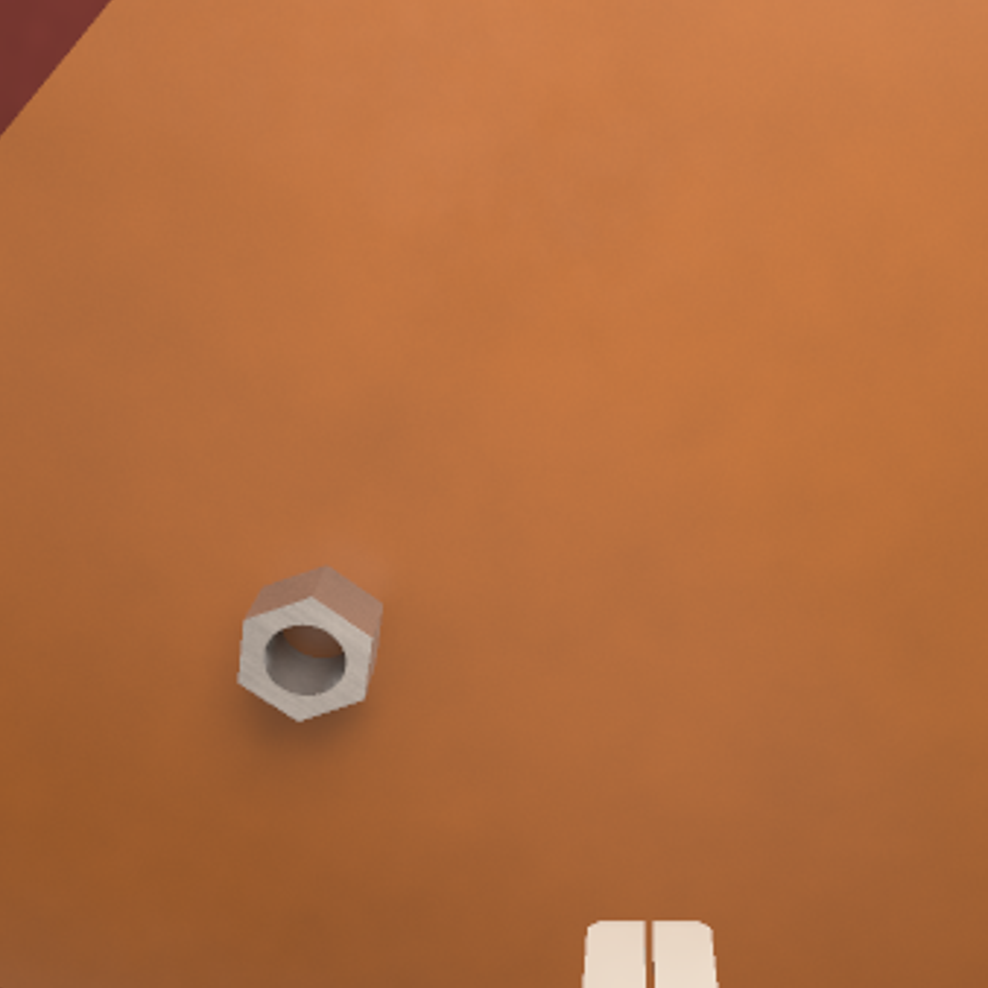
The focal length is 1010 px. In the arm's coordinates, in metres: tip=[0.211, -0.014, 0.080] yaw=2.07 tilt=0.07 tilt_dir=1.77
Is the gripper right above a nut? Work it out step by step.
Nut: at (299, 670)
Going straight down, the gripper lands at: (606, 488)
Error right in the image: about -0.067 m
Error up in the image: about -0.037 m
Image right, in the arm's axes = (cos(yaw), sin(yaw)) = (cos(2.07), sin(2.07)) = (-0.479, 0.878)
Image up, in the arm's axes = (-sin(yaw), cos(yaw)) = (-0.878, -0.479)
Move = error right * image right + error up * image up = -0.067 * (-0.479, 0.878) + (-0.037) * (-0.878, -0.479) = (0.065, -0.041) m
Goal = tip + move = (0.211, -0.014) + (0.065, -0.041) = (0.276, -0.055) m
Length of the move = sqrt(0.065^2 + (-0.041)^2) = 0.077 m
Lined up (within 0.02 m)? 0.077 >= 0.02, so no
